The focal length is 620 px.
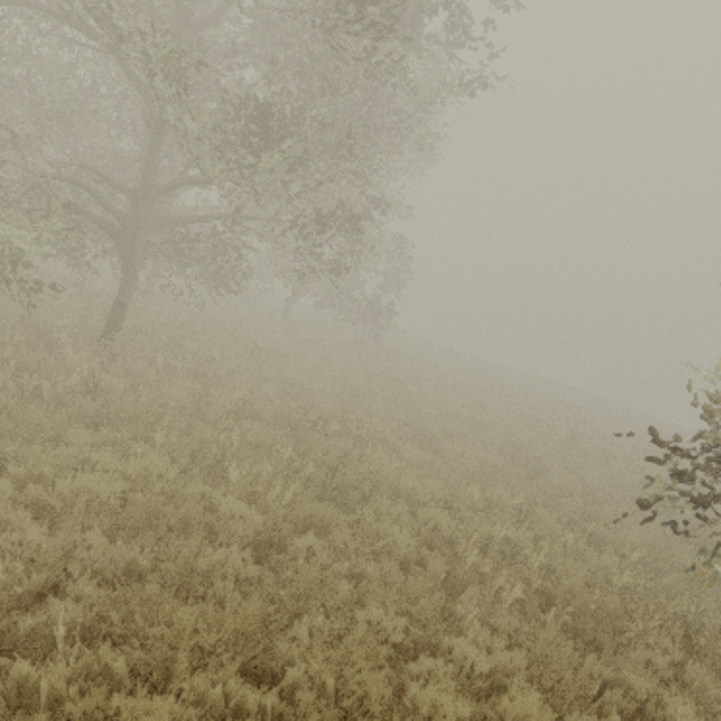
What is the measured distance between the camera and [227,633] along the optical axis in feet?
16.8

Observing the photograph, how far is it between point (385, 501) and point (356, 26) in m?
6.88

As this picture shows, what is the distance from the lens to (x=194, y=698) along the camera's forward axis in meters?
4.59

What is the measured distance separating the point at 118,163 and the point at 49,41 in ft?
9.21

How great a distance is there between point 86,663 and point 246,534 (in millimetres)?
2499

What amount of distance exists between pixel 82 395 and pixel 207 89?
334 inches

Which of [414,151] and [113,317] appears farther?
[414,151]

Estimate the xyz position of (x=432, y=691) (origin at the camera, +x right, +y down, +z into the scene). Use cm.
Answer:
(61, 283, 496)

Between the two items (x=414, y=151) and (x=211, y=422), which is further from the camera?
(x=414, y=151)

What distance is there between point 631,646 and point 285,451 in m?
5.82

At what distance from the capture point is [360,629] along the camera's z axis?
5295 mm

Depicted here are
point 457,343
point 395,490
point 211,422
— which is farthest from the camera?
point 457,343

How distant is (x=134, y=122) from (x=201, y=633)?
14272 millimetres

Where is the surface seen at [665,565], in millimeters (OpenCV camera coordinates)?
(5614, 3777, 10431)

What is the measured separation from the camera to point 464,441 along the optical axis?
1427cm

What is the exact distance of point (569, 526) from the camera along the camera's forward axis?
10.3 meters

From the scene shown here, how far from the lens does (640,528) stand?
12.2 m

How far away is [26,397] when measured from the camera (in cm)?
982

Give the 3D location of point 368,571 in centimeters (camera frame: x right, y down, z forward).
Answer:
(11, 255, 720)

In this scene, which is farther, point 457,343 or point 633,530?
point 457,343

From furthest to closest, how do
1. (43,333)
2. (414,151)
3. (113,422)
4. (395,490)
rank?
(414,151)
(43,333)
(395,490)
(113,422)

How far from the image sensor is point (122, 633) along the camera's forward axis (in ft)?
16.2
